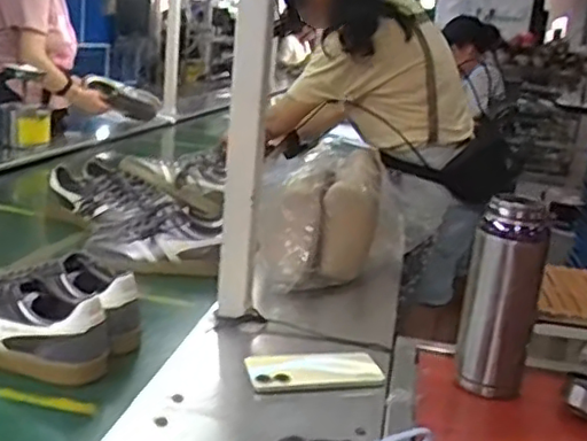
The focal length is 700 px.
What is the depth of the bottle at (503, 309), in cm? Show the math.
Endpoints: (519, 195), (483, 397)
Real size ~ 23.6 cm
Apparent size = sqrt((519 - 483)**2 + (397 - 195)**2) = 205 px
Distance from the camera = focal length * real size / apparent size = 700 * 23.6 / 205 = 80.6 cm
